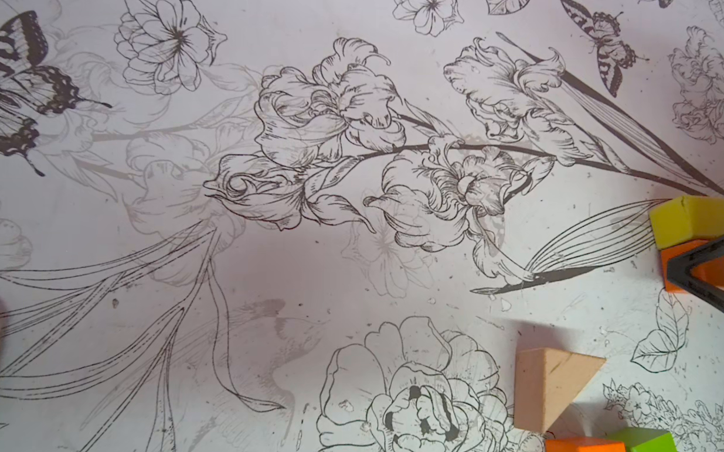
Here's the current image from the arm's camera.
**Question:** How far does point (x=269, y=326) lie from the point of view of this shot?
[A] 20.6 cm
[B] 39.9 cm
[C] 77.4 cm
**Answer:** [A]

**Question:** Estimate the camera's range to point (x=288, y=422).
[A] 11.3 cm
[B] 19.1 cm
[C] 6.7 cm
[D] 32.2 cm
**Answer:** [B]

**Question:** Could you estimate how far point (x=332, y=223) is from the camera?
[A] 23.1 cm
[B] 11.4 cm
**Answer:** [A]

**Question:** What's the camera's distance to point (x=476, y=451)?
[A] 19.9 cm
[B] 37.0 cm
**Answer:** [A]

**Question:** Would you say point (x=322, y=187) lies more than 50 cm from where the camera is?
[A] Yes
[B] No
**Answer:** [B]

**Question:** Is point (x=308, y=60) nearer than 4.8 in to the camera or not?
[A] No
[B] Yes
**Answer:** [A]

